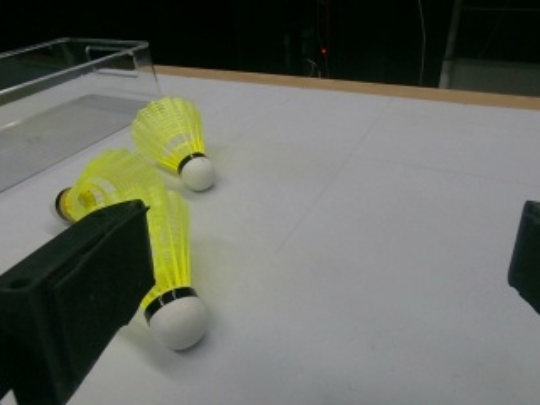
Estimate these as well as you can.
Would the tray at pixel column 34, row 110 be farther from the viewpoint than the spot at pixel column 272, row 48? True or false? false
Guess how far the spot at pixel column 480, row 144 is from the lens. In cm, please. 31.4 cm
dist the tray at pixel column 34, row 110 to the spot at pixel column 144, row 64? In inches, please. 4.9 in
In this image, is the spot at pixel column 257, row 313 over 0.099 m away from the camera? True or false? true
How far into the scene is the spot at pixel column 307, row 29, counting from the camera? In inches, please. 63.0 in
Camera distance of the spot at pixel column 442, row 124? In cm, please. 35.3 cm
